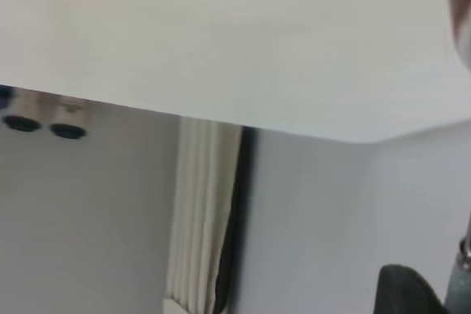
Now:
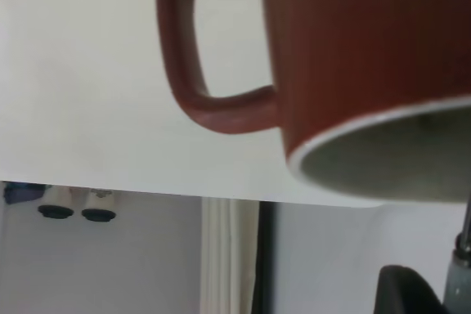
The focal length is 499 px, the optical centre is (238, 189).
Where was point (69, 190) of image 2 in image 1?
[38, 101]
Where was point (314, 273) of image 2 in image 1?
[294, 208]
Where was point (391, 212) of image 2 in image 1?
[388, 150]
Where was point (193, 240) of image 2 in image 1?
[166, 167]
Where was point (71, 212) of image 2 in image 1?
[38, 125]
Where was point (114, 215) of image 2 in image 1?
[84, 132]
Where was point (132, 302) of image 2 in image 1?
[99, 224]
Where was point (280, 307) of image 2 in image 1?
[254, 240]
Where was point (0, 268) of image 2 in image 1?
out of view
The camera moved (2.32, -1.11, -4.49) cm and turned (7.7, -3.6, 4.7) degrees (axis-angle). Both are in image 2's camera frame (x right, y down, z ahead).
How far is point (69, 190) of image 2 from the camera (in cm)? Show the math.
In image 1: (38, 101)
Lens distortion: small
Corrected for the turn = (38, 101) rotated by (-7.7, 3.6, -4.7) degrees = (72, 185)
Parallax in y = 185 - 190 = -5 px, too small to triangulate
Estimated depth ≈ 146.5 cm
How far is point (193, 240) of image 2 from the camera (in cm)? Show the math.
In image 1: (166, 167)
Lens distortion: small
Corrected for the turn = (166, 167) rotated by (-7.7, 3.6, -4.7) degrees = (199, 239)
Parallax in x = 199 - 193 = 6 px, too small to triangulate
Estimated depth ≈ 158.5 cm
